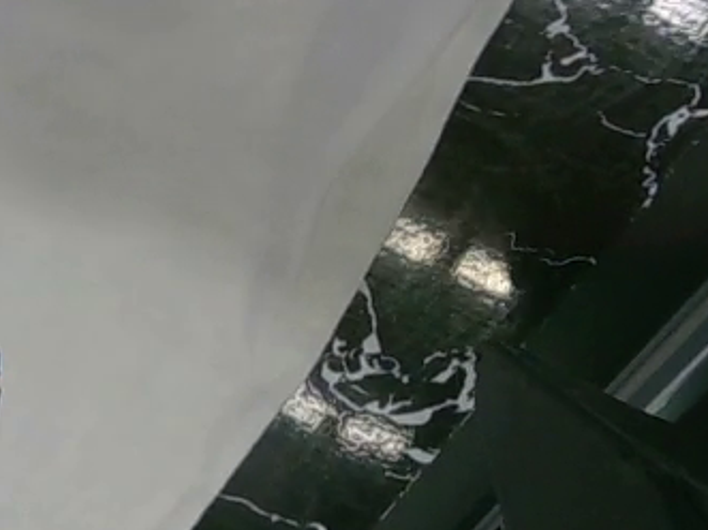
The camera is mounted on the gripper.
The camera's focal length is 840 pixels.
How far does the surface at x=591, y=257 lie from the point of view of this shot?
That's 23.3 centimetres.
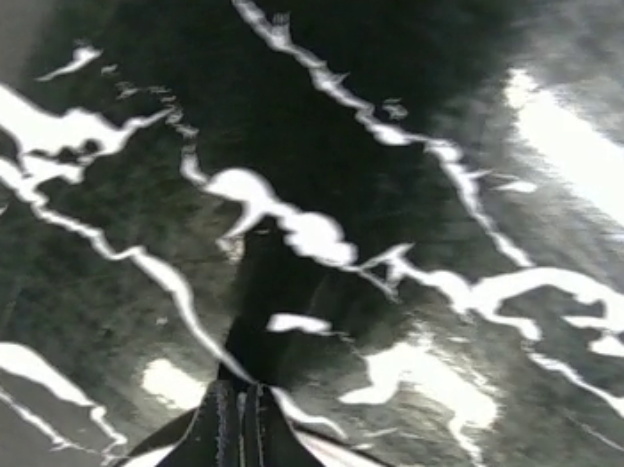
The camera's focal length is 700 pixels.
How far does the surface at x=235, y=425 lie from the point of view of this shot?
That's 12.3 centimetres.
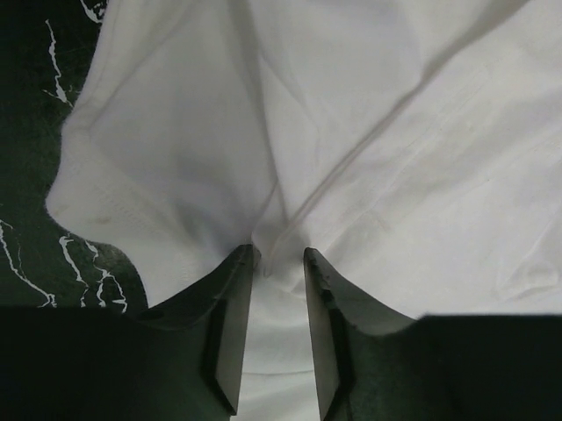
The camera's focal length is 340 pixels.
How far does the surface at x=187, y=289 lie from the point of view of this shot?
That's 9.6 centimetres.
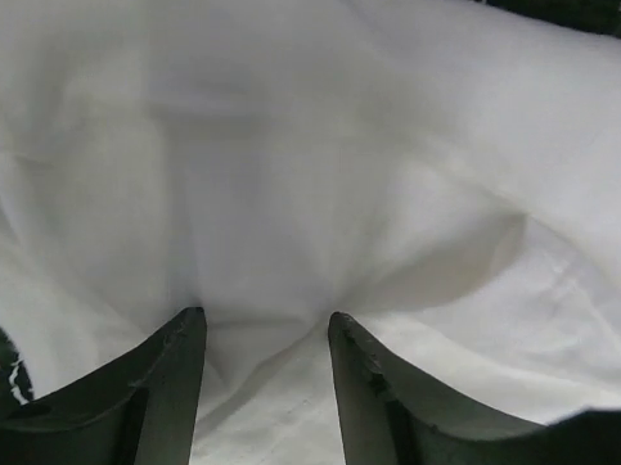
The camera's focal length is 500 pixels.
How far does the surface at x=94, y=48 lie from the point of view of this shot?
That's 11.4 centimetres.
